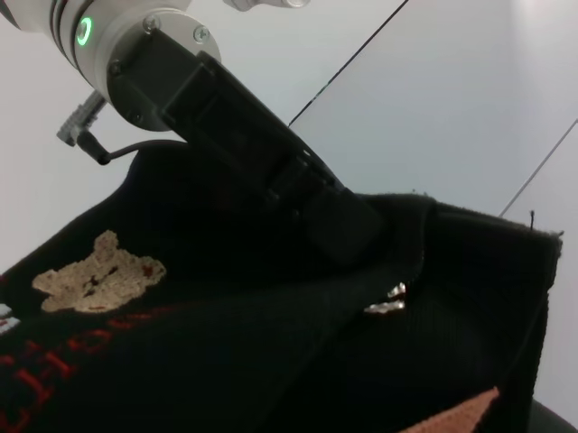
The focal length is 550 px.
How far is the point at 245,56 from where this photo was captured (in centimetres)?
71.4

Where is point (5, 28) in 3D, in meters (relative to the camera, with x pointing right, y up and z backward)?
(-0.302, 0.198, -0.575)

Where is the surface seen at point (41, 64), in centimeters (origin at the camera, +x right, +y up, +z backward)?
(-27.8, 16.9, -60.7)

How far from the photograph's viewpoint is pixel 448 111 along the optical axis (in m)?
0.690

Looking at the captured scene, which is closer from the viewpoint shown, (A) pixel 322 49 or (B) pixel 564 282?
(B) pixel 564 282

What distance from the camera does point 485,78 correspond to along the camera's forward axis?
0.697 meters

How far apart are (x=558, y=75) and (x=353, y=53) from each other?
266mm

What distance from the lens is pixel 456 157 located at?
654 mm

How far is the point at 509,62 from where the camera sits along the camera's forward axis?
27.53 inches

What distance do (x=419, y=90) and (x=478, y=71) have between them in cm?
7.6

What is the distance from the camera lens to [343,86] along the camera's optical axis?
75.5 centimetres

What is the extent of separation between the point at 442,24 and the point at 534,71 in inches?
5.82

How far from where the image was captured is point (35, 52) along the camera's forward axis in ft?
1.968

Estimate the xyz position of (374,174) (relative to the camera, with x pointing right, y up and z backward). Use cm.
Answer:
(9.8, 5.4, -67.8)

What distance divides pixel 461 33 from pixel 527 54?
0.307 ft

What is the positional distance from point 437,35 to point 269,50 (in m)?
0.231

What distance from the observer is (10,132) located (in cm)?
62.2

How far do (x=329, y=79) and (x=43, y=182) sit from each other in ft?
1.299

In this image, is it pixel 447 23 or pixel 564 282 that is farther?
pixel 447 23

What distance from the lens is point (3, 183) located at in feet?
2.099
